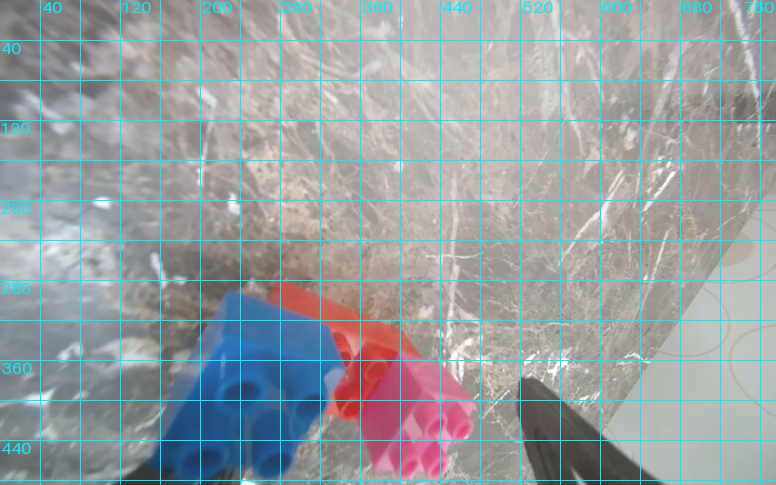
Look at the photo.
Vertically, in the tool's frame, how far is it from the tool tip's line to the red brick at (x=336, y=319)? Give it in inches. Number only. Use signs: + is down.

-0.9

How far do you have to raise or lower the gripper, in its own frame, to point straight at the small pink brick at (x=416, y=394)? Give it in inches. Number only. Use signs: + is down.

-0.2

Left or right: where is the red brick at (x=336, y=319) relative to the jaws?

left

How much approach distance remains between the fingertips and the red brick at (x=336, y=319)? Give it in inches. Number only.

0.5

